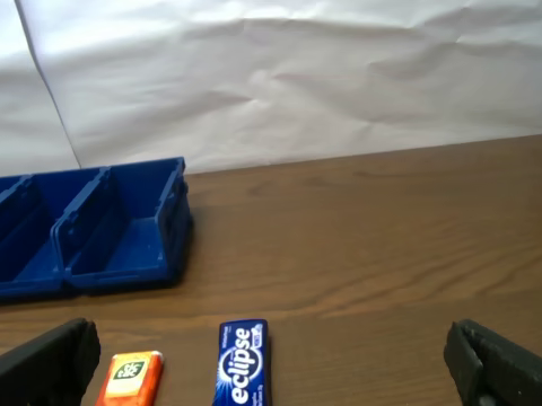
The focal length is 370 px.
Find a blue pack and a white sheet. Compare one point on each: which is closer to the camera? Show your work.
Blue pack: pixel (241, 361), depth ≈ 26.5 cm
White sheet: pixel (291, 78), depth ≈ 55.4 cm
Compare the depths: 26.5 < 55.4
Closer: blue pack
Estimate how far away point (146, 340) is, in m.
0.32
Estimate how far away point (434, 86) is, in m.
0.58
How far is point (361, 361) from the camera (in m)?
0.28
